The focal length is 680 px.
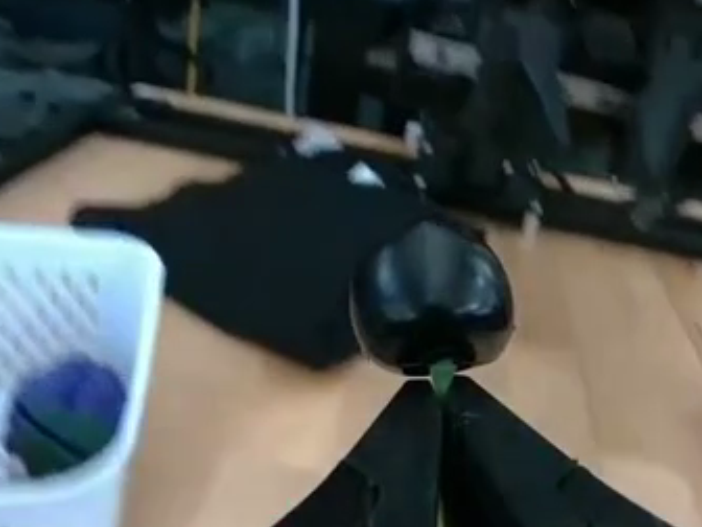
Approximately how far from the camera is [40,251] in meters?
0.29

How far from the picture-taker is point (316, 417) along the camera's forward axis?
0.35 metres

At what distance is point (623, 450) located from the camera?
1.181 ft

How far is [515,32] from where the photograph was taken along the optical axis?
0.30 m

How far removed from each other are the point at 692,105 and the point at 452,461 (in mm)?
271

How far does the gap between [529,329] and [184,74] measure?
2069 mm

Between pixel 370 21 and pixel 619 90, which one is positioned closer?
pixel 619 90

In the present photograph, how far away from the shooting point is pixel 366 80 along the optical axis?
0.92m

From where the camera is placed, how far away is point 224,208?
511 millimetres

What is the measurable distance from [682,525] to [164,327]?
0.29m

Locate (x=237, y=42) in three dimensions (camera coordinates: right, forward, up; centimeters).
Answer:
(-44.2, 268.8, 85.7)

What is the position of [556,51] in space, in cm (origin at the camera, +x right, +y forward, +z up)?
(9.0, 29.7, 9.3)

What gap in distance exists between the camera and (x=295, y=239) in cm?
47.9

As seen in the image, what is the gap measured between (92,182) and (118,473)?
15.46 inches

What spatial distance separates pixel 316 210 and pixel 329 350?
169 millimetres

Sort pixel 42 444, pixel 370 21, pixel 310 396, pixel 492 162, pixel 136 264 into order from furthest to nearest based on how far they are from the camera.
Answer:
1. pixel 370 21
2. pixel 492 162
3. pixel 310 396
4. pixel 136 264
5. pixel 42 444

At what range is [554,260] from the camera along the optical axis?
56.4cm

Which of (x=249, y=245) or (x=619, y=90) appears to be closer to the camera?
(x=619, y=90)

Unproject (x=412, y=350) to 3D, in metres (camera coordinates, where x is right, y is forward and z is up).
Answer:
(0.010, 0.108, -0.014)

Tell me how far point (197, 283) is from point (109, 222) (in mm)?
88

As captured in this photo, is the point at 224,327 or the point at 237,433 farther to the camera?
the point at 224,327

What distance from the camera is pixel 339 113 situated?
0.96 m

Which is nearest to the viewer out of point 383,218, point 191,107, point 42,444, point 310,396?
point 42,444
